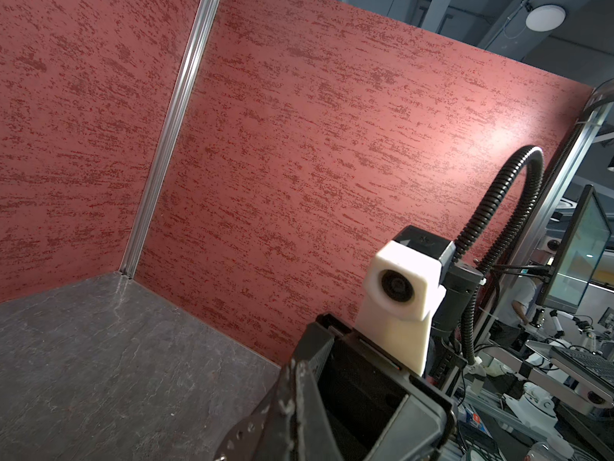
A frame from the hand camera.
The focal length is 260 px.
Seen from the camera, pixel 104,62 lies at a depth of 54.3cm.
The direct distance between pixel 104,62 and pixel 221,183 works out to 37.1cm.
The z-distance from the camera to pixel 218,338 is 72.7cm.
The z-distance from the camera to pixel 509,251 is 68.6cm.
The camera is separated from pixel 226,41 by 75.8cm.
Relative to the camera, pixel 432,434 sits at a depth of 13.4cm.
The 3D distance between pixel 226,41 and pixel 317,310 comes to 80.0cm.
